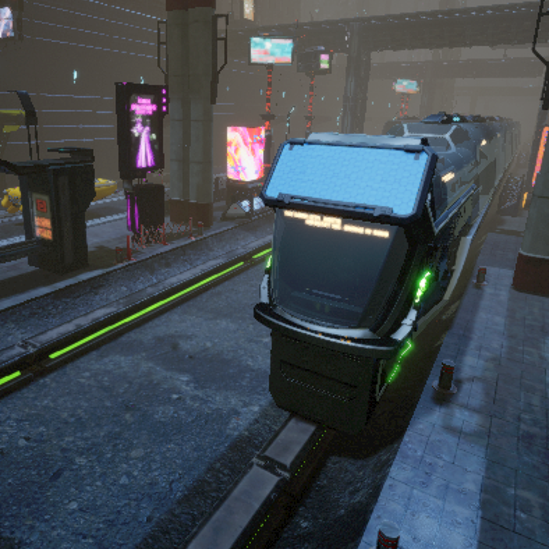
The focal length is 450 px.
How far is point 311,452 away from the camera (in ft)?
28.5

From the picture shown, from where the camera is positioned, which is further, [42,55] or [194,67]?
[42,55]

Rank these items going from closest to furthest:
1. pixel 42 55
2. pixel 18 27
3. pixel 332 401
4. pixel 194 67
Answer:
pixel 332 401
pixel 194 67
pixel 18 27
pixel 42 55

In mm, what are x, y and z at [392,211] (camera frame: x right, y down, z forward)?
(1686, -951, 6650)

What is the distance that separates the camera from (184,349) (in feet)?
40.0

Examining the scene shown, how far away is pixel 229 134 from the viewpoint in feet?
143

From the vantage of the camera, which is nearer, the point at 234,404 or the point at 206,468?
the point at 206,468

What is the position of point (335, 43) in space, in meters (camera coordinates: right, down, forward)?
(4.74, -18.52, 34.95)

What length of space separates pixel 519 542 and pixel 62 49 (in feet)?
101

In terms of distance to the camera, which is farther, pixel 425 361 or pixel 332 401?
pixel 425 361

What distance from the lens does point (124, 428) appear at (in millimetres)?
9106

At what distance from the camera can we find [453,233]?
33.3 ft

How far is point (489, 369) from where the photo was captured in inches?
401

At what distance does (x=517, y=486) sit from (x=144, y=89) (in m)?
15.4

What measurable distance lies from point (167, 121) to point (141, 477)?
1125 inches

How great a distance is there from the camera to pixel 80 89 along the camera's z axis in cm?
2774

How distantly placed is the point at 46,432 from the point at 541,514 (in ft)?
27.6

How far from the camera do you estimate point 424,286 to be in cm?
763

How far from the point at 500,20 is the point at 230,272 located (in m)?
26.5

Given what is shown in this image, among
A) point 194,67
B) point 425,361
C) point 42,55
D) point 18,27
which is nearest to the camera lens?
point 425,361

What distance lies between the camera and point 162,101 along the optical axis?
54.3 ft

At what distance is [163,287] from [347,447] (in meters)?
7.77

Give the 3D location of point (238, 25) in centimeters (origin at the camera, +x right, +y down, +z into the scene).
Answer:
(-365, -2507, 4287)
